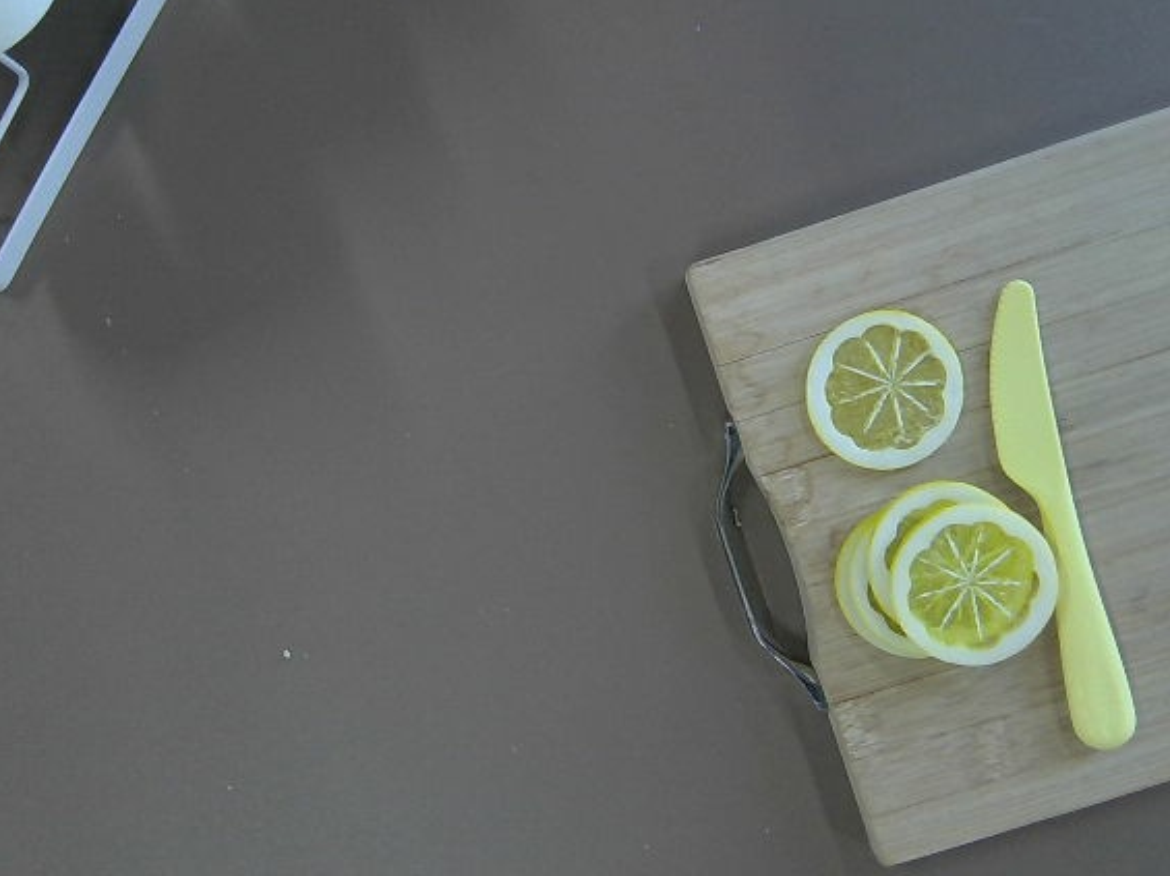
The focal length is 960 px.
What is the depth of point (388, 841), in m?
0.377
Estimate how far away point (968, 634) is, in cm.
34.0
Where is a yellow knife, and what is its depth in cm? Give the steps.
Pixel: (1050, 506)
Edges: (998, 299), (1106, 748)
Span in the image = √((1106 - 998)² + (748 - 299)²) = 462 px
Physical span ≈ 16.7 cm
Distance from the camera = focal length · physical span / span in the image = 960 · 16.7 / 462 = 34.7 cm
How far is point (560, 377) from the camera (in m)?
0.380
